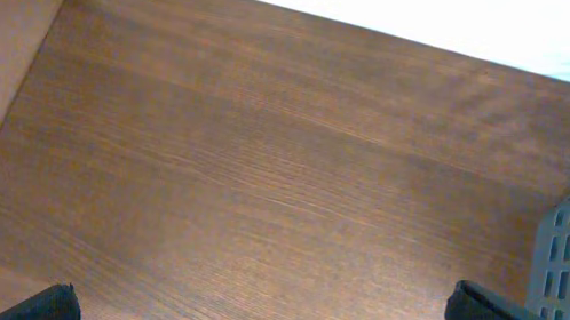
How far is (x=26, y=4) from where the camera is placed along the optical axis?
451mm

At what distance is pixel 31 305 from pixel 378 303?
38.8 cm

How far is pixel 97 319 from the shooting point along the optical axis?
1.311 ft

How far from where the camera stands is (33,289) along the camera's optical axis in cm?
40.7

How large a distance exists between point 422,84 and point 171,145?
12.67 inches

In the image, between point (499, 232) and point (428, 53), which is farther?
point (428, 53)

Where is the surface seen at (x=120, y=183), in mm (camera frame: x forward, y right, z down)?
(439, -199, 28)

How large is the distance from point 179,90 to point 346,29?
0.231 meters

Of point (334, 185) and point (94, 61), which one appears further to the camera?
point (94, 61)

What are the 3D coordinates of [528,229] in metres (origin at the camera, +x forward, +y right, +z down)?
(0.428, 0.275, 0.079)

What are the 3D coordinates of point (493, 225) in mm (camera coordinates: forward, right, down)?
(429, 237, 75)

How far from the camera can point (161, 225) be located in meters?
0.427

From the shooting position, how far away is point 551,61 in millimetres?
454

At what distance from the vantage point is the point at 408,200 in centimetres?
43.6

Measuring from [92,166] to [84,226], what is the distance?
0.243ft

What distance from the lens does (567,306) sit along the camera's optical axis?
1.066 ft

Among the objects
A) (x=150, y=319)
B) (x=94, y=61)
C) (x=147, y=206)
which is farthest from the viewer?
(x=94, y=61)

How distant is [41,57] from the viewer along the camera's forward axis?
0.482 meters

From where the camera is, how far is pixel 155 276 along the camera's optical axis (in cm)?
41.2

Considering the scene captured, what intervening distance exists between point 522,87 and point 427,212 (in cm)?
20.2

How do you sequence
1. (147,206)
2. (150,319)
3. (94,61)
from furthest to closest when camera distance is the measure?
(94,61), (147,206), (150,319)

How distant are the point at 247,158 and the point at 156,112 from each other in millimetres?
131
